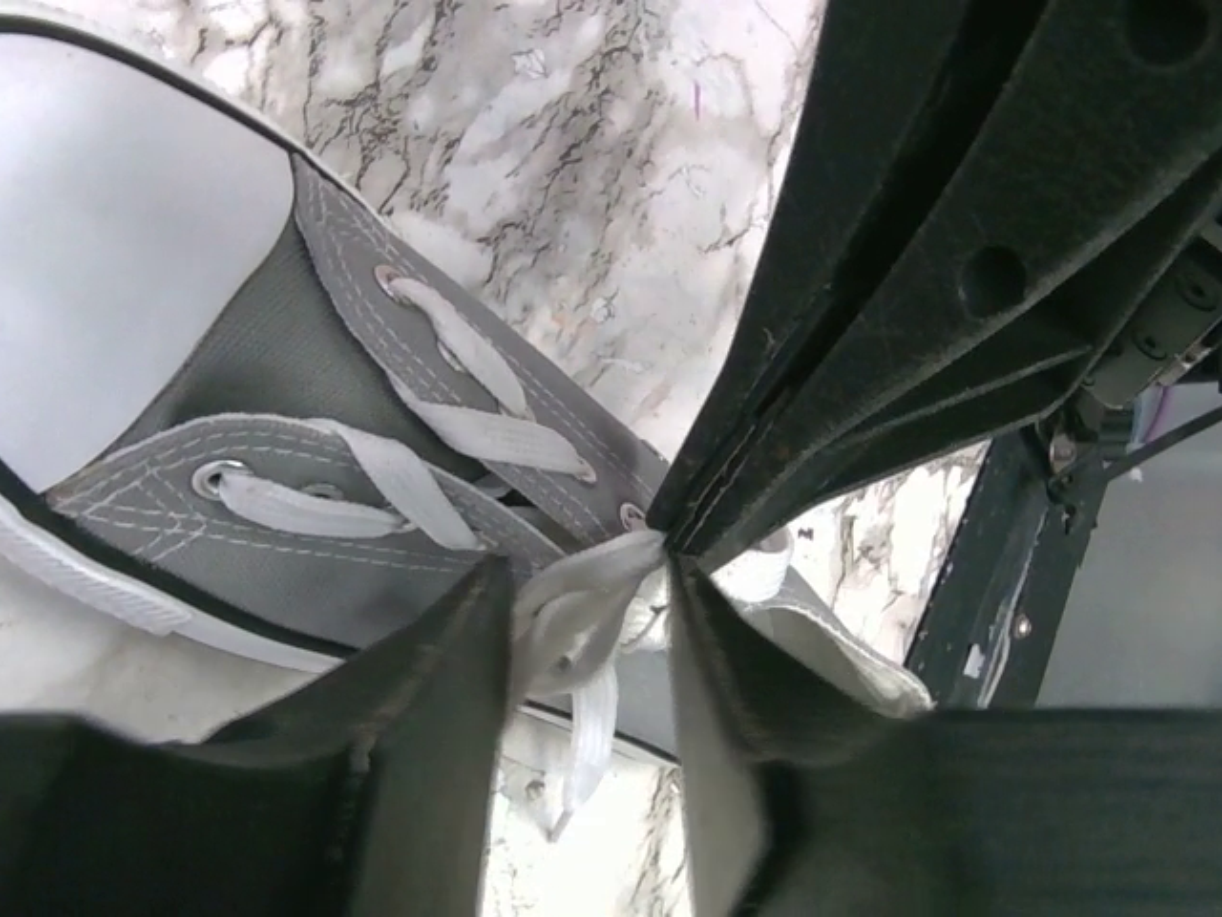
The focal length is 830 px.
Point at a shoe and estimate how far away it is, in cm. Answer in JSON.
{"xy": [184, 383], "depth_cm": 12.7}
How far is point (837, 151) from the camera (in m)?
0.109
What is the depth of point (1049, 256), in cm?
9.4
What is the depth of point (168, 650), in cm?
16.7
